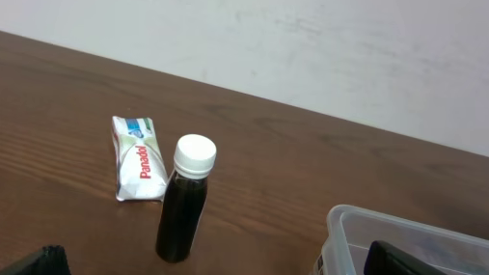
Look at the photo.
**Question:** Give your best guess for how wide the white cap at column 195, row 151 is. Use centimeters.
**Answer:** 2.8 cm

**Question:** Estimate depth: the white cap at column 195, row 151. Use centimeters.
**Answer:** 22.3 cm

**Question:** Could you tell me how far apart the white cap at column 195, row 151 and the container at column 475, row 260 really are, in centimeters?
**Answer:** 22.8 cm

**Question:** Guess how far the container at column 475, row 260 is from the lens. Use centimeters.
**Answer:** 23.5 cm

